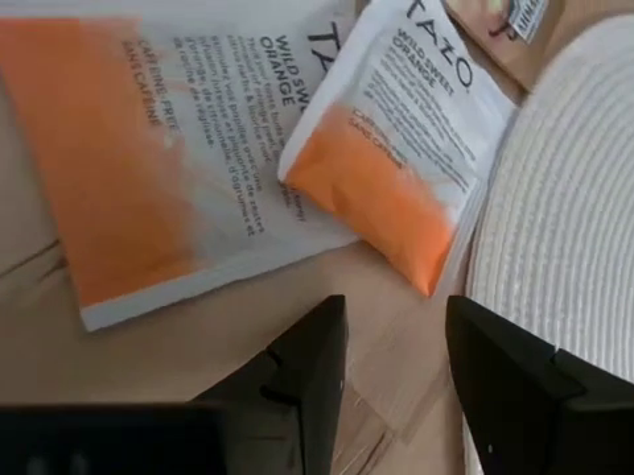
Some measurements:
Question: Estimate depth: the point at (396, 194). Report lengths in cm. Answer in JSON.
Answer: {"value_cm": 11.2}

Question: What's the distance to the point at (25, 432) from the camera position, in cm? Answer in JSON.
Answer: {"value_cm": 3.7}

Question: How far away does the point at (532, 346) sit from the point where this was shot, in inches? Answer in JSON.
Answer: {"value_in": 2.8}

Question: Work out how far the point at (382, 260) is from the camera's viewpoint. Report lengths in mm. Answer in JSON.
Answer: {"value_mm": 114}

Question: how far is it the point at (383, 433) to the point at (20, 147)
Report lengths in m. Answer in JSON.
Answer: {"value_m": 0.100}

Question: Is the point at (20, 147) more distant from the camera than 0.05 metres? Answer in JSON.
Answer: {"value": true}

